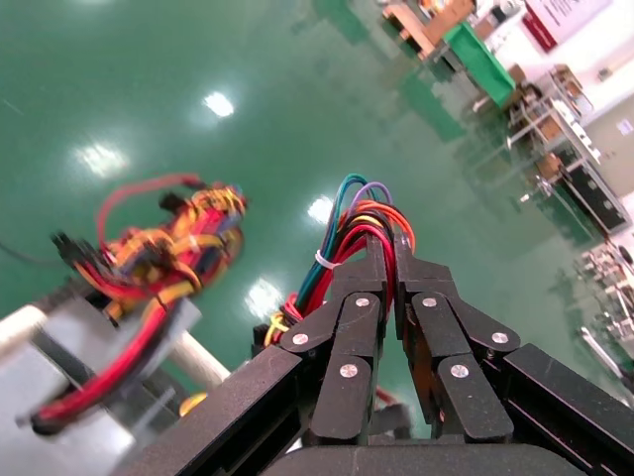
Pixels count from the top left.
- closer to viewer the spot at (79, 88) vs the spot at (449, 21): The spot at (79, 88).
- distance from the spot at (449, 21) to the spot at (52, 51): 4.01 m.
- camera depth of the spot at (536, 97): 5.75 m.
